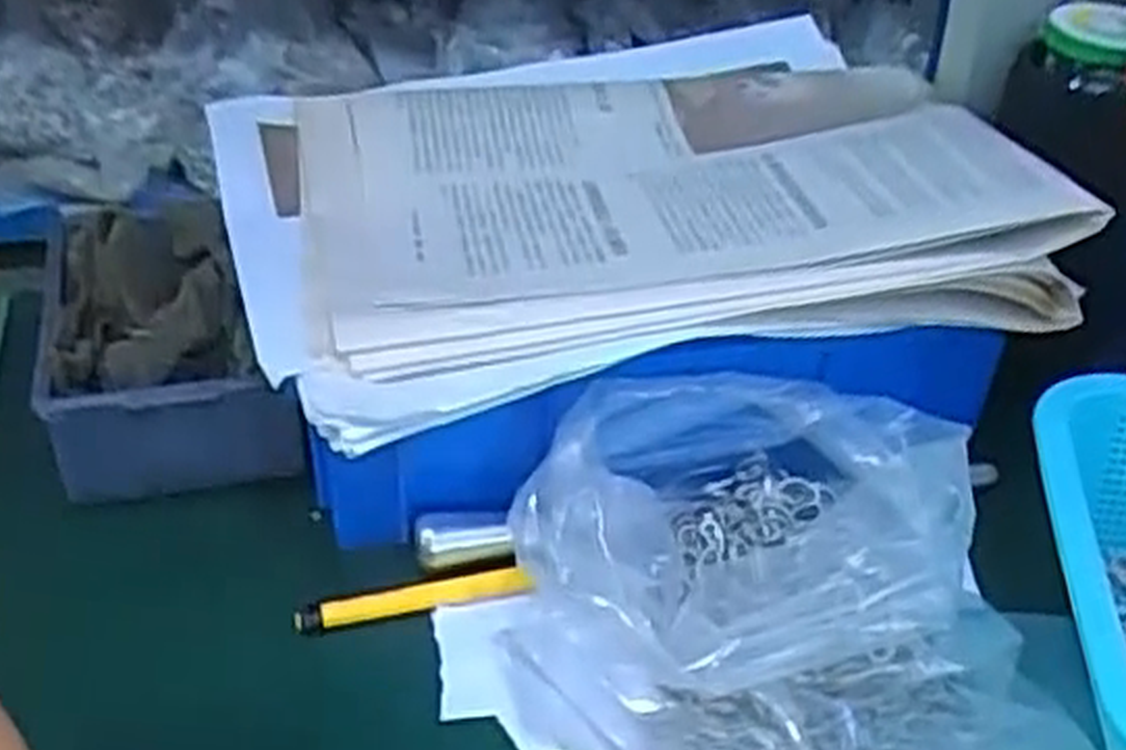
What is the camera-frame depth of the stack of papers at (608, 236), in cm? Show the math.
Edges: (260, 361), (1115, 213)
True span parallel to the image plane ≈ 35.1 cm
Apparent span = sqrt((1115 - 260)^2 + (361 - 213)^2) = 868 px
Focal length ≈ 1260 px
Distance = focal length * true span / apparent span = 1260 * 35.1 / 868 = 51.0 cm
